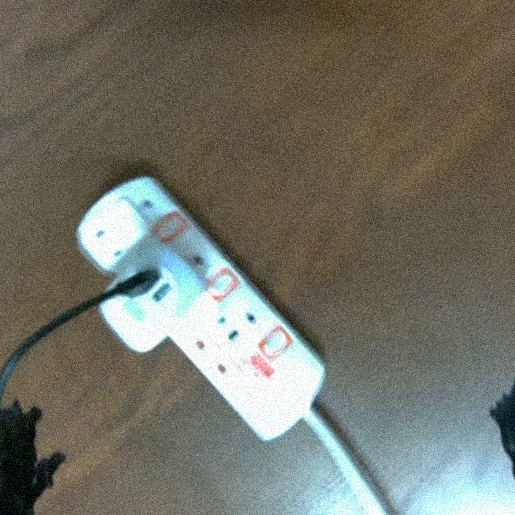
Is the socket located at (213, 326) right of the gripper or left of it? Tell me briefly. From what I can see, left.
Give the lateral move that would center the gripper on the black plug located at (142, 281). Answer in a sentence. It's 6.9 centimeters to the left.
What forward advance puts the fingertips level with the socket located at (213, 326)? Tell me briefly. 20.3 centimeters forward.
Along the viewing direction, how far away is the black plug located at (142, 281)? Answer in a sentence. I'd say 29.2 centimeters.
